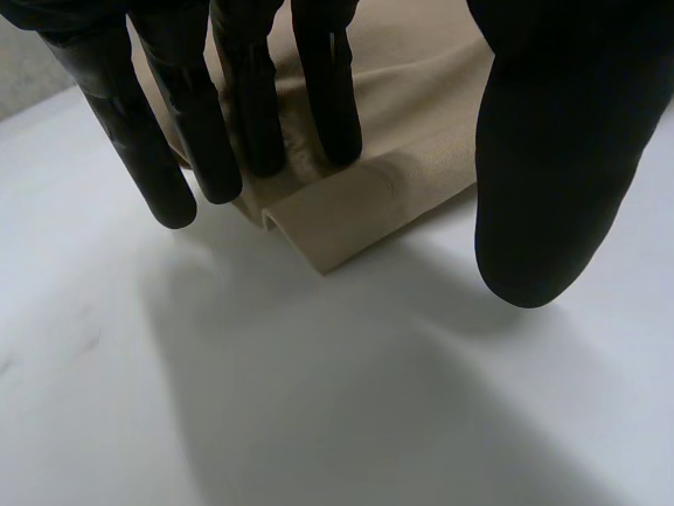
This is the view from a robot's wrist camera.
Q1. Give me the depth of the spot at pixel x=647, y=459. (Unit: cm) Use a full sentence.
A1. The estimated depth of the spot at pixel x=647, y=459 from the camera is 18.0 cm.

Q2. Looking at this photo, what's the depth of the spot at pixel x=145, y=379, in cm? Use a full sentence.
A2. From the viewpoint of this photo, the spot at pixel x=145, y=379 is 24.5 cm away.

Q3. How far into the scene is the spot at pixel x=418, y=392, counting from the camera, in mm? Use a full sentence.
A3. The spot at pixel x=418, y=392 appears at a camera distance of 214 mm.

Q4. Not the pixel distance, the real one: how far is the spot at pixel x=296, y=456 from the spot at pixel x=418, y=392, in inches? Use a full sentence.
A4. The segment joining the spot at pixel x=296, y=456 and the spot at pixel x=418, y=392 has a length of 2.5 in.

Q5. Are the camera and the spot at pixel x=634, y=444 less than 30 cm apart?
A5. yes

